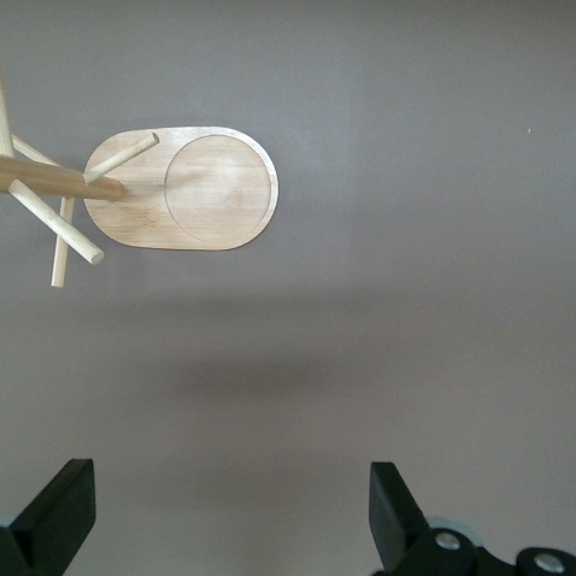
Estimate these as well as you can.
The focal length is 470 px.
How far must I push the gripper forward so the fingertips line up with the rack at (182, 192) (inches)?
Approx. 14.8 in.
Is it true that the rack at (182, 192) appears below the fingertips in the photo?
No.
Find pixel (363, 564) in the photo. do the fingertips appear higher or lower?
In the photo, the fingertips appear higher than pixel (363, 564).
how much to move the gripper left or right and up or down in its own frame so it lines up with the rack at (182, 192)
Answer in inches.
You'd move 3.3 in left and 5.6 in up.
